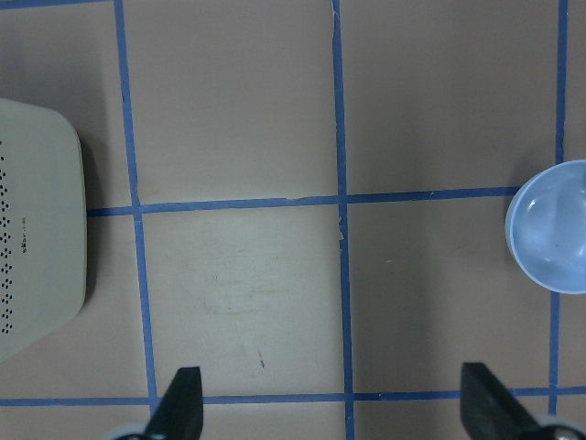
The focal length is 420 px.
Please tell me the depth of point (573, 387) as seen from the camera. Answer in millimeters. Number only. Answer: 494
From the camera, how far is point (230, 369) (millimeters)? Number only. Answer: 512
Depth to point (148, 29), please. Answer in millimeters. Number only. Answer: 471
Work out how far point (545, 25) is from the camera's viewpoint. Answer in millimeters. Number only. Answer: 451
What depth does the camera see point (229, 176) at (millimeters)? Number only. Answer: 485
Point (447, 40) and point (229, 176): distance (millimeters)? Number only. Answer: 280
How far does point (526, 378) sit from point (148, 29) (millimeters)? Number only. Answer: 587
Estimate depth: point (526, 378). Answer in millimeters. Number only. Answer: 496
